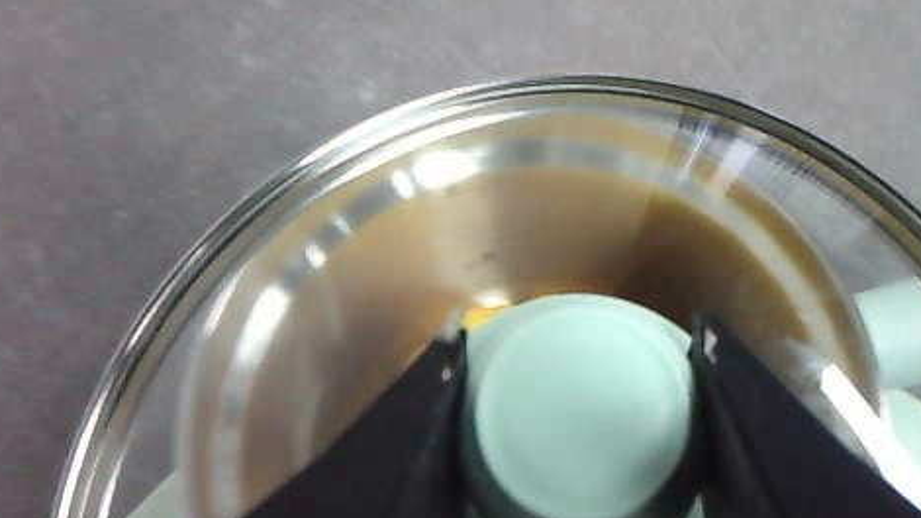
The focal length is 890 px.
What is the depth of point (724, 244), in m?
0.186
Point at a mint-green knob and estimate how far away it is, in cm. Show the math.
Position in the image: (577, 414)
Endpoints: (463, 436), (690, 431)
Span in the image = √((690 - 463)² + (436 - 431)²) = 227 px
Real span ≈ 2.7 cm
Depth = focal length · real span / span in the image = 890 · 2.7 / 227 = 10.6 cm
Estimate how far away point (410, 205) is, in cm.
17.8
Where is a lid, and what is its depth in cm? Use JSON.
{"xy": [655, 199], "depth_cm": 18.6}
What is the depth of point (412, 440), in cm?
9.0
